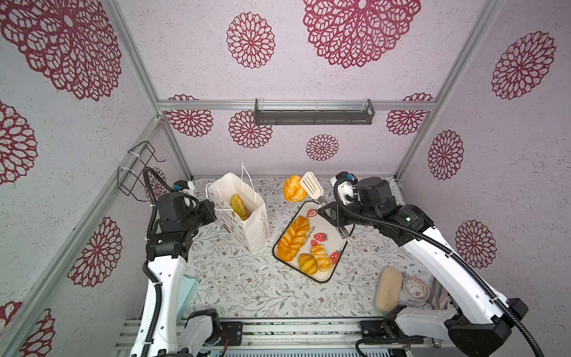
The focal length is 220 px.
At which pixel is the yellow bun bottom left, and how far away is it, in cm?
(307, 264), 87.2 cm
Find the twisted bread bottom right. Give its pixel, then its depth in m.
(324, 262), 0.882 m
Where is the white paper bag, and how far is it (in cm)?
(235, 201), 96.3 cm
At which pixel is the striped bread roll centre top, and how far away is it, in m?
(238, 207), 0.955 m
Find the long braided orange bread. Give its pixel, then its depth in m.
(291, 242), 0.955 m
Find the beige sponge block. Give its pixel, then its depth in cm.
(388, 292), 80.4 cm
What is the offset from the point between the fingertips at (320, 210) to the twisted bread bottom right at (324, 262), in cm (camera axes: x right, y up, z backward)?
4.7, -21.9, -19.2
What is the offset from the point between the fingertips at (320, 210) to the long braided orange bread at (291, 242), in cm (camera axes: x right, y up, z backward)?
-8.0, -15.0, -26.5
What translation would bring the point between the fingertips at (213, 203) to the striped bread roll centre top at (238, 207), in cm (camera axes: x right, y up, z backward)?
4.2, -2.2, -21.0
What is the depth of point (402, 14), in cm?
72.7
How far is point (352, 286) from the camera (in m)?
0.86
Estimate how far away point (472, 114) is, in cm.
79.7
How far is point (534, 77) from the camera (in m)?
0.60
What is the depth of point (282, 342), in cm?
75.4
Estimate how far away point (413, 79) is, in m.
0.89
